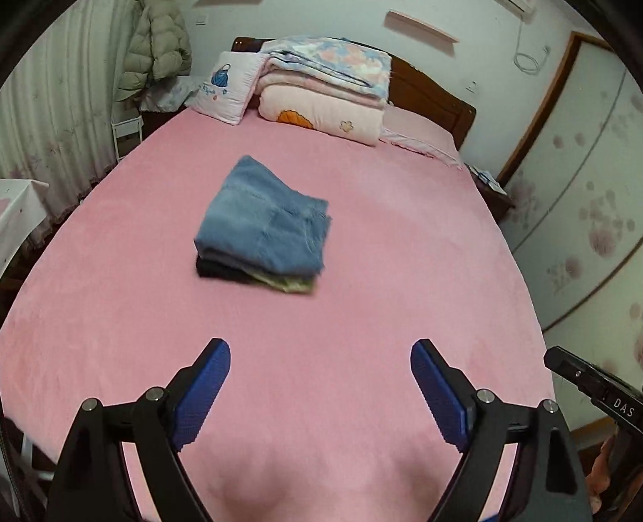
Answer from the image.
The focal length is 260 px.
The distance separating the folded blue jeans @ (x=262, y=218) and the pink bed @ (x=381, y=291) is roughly 347 millimetres.
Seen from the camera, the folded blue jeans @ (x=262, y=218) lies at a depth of 589 millimetres.
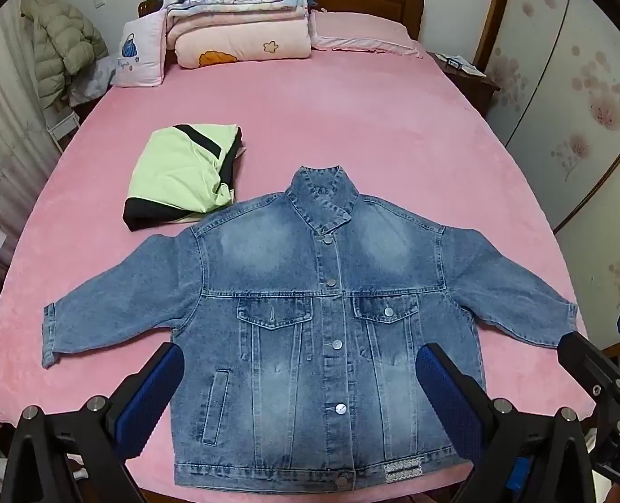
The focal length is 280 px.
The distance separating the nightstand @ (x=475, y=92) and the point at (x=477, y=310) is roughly 1766 millimetres.
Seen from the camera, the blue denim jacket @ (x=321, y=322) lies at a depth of 466 millimetres.
